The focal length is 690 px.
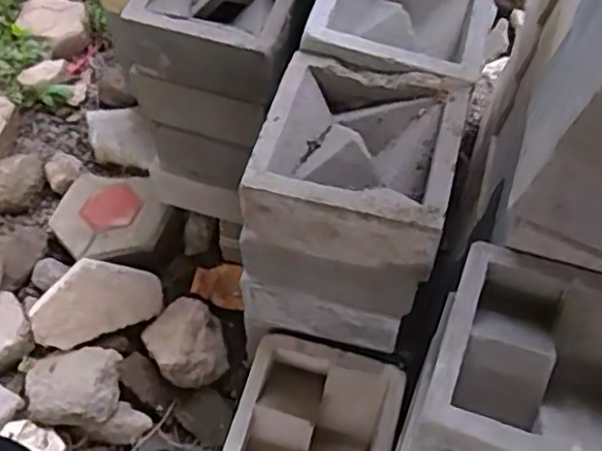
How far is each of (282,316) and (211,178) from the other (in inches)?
11.58

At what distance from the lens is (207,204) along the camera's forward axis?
1.149 m

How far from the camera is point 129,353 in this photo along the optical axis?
1094 millimetres

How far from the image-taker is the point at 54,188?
123.7 centimetres

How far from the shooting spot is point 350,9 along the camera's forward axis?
85.7 cm

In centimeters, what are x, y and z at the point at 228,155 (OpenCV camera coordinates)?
(-10.9, -10.6, 103.0)

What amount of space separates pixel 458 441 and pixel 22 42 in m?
1.220

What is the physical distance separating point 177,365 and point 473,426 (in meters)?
0.565

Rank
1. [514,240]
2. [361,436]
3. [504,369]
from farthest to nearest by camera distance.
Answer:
1. [361,436]
2. [514,240]
3. [504,369]

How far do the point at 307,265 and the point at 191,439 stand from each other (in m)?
0.443

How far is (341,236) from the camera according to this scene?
69.4cm

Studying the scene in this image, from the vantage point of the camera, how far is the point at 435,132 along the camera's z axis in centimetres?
72.8

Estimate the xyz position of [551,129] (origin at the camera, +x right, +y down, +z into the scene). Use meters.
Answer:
(0.230, -0.088, 0.626)

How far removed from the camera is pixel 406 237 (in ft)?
2.178

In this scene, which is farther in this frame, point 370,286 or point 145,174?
point 145,174

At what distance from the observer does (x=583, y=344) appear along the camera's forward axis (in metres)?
0.646

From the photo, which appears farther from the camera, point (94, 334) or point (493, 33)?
point (493, 33)

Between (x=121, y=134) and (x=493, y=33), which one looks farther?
(x=493, y=33)

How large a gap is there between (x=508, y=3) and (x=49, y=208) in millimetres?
1053

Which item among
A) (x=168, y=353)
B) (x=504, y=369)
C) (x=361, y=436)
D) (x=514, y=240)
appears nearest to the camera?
(x=504, y=369)

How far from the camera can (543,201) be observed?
0.636 meters

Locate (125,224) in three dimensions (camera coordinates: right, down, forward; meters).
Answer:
(-0.300, -0.002, 1.176)

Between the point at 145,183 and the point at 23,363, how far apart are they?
360 millimetres
